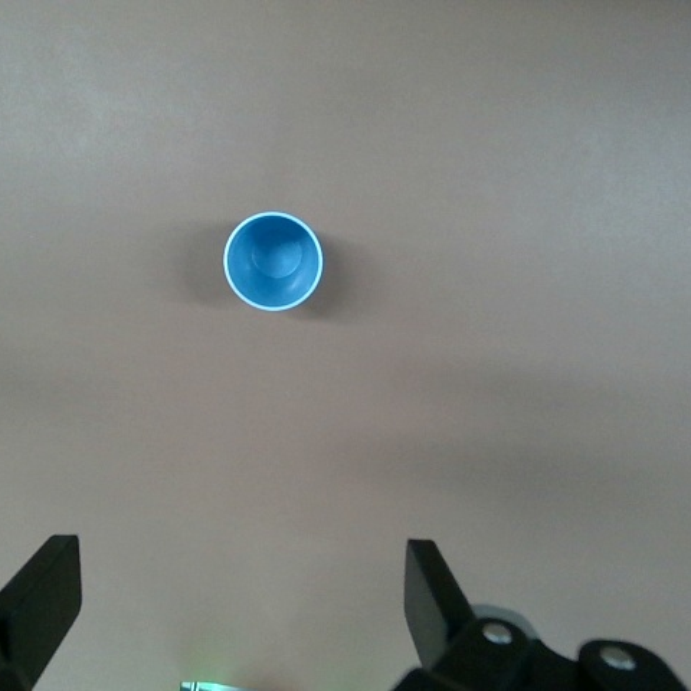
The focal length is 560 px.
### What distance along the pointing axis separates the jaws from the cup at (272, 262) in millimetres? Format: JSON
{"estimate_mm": 396}

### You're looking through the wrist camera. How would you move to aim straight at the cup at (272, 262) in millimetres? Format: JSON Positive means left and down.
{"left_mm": -3, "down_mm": -98}

